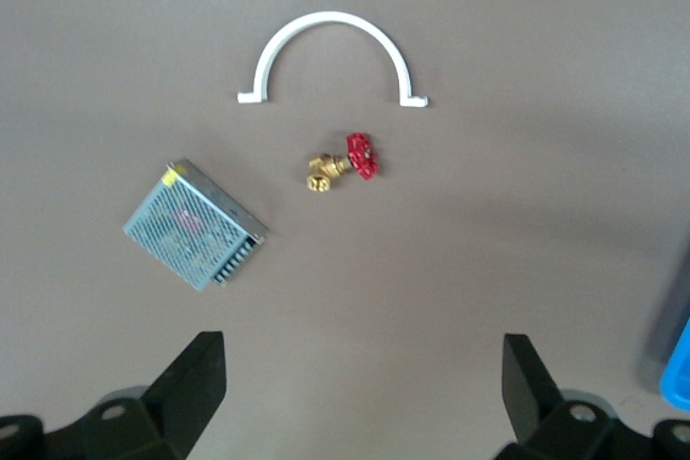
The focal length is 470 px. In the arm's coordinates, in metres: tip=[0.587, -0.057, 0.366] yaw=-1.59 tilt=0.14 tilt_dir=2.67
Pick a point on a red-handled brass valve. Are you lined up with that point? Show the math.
Red-handled brass valve: pixel (325, 168)
Going straight down, the gripper lands at: (404, 165)
Offset right in the picture: about -0.083 m
Offset up in the picture: about 0.002 m
Picture right, in the arm's axes = (cos(yaw), sin(yaw)) = (cos(-1.59), sin(-1.59)) = (-0.019, -1.000)
Picture up, in the arm's axes = (-sin(yaw), cos(yaw)) = (1.000, -0.019)
Move = offset right * picture right + offset up * picture up = -0.083 * (-0.019, -1.000) + 0.002 * (1.000, -0.019) = (0.004, 0.083) m
Goal = tip + move = (0.587, -0.057) + (0.004, 0.083) = (0.591, 0.026) m
Length of the move = sqrt(0.004^2 + 0.083^2) = 0.083 m
Lined up (within 0.02 m)? 0.083 >= 0.02, so no
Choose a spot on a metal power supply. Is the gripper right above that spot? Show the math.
Metal power supply: pixel (190, 224)
Going straight down, the gripper lands at: (404, 165)
Offset right in the picture: about -0.240 m
Offset up in the picture: about -0.061 m
Picture right, in the arm's axes = (cos(yaw), sin(yaw)) = (cos(-1.59), sin(-1.59)) = (-0.019, -1.000)
Picture up, in the arm's axes = (-sin(yaw), cos(yaw)) = (1.000, -0.019)
Move = offset right * picture right + offset up * picture up = -0.240 * (-0.019, -1.000) + (-0.061) * (1.000, -0.019) = (-0.056, 0.241) m
Goal = tip + move = (0.587, -0.057) + (-0.056, 0.241) = (0.531, 0.184) m
Length of the move = sqrt((-0.056)^2 + 0.241^2) = 0.247 m
Lined up (within 0.02 m)? 0.247 >= 0.02, so no
